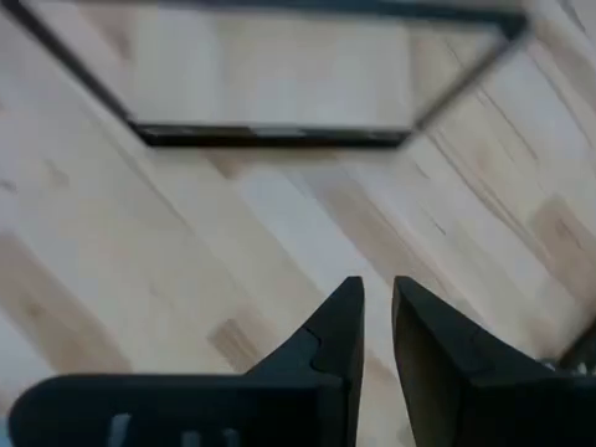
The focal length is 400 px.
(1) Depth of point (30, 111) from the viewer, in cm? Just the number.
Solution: 32.2
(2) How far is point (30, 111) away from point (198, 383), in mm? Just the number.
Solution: 357
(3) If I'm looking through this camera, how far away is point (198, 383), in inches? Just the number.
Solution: 1.4
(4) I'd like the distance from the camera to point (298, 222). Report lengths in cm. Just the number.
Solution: 32.5
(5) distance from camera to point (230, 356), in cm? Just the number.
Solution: 31.0
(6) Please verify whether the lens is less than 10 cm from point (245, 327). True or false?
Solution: False
